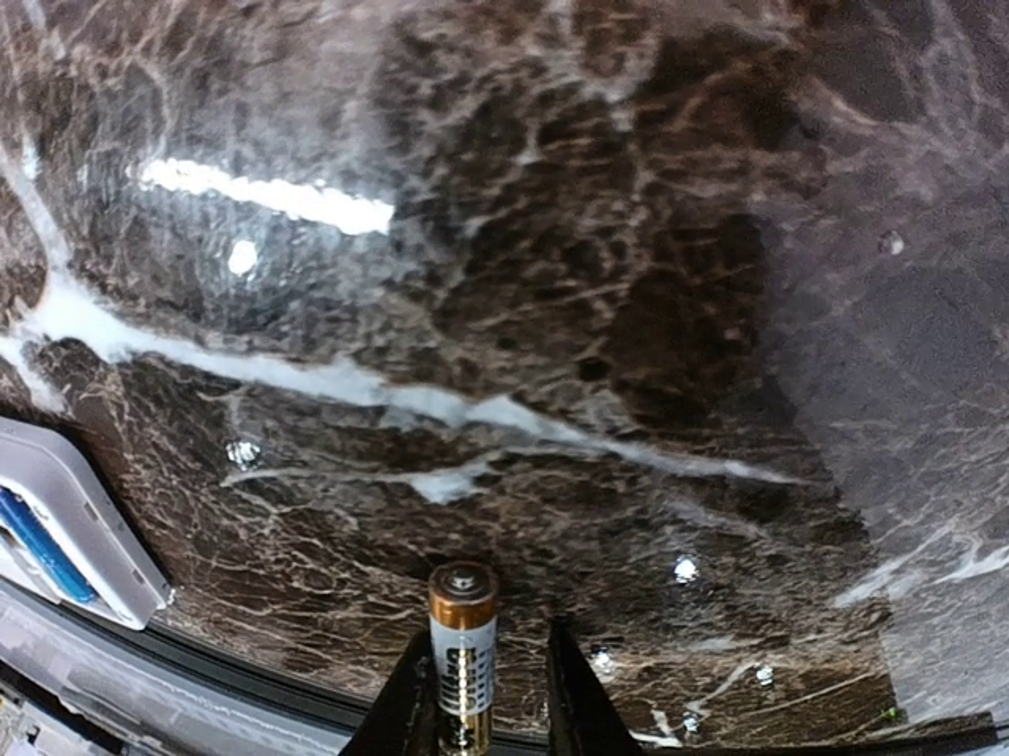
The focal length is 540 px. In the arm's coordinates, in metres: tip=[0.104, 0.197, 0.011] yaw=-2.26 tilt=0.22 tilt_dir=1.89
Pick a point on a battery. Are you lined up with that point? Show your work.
Battery: pixel (464, 586)
Where the gripper would land: (491, 652)
Offset right in the picture ≈ -0.004 m
Offset up in the picture ≈ 0.027 m
Picture right, in the arm's axes = (cos(yaw), sin(yaw)) = (cos(-2.26), sin(-2.26)) = (-0.636, -0.772)
Picture up, in the arm's axes = (-sin(yaw), cos(yaw)) = (0.772, -0.636)
Move = offset right × picture right + offset up × picture up = -0.004 × (-0.636, -0.772) + 0.027 × (0.772, -0.636) = (0.023, -0.014) m
Goal = tip + move = (0.104, 0.197) + (0.023, -0.014) = (0.127, 0.183) m
Distance to move = √(0.023² + (-0.014)²) = 0.027 m
Lined up (within 0.02 m)? 0.027 ≥ 0.02, so no
